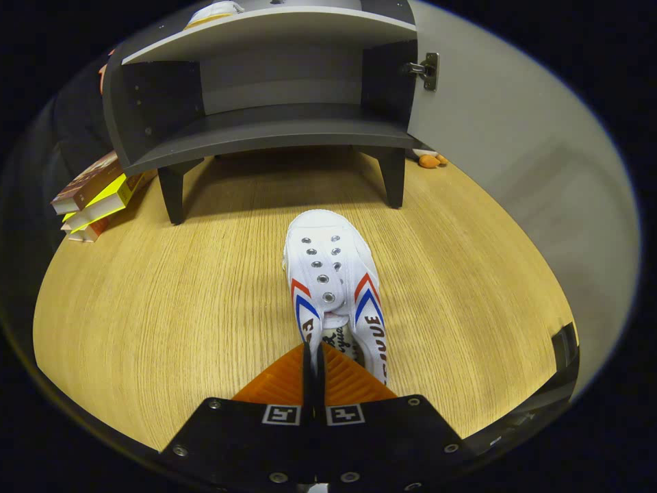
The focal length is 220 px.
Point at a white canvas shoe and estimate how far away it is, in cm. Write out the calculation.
Pixel: (328, 266)
Endpoints: (295, 310), (378, 289)
Size in the image = √((378 - 295)² + (310 - 289)²) = 86 px
True size ≈ 5.8 cm
Depth = focal length × true size / size in the image = 220 × 5.8 / 86 = 14.8 cm
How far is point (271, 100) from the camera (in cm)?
34.5
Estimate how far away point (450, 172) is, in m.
0.38
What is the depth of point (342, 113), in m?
0.27
